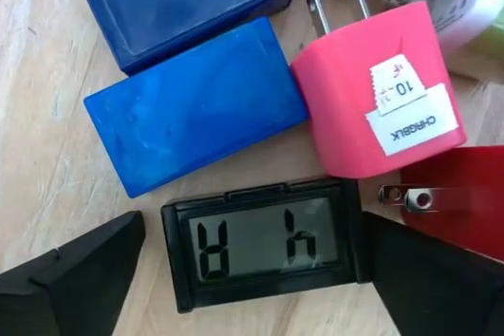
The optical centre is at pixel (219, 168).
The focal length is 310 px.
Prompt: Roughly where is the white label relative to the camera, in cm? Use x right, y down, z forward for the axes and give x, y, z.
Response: (3.7, -1.8, 7.1)

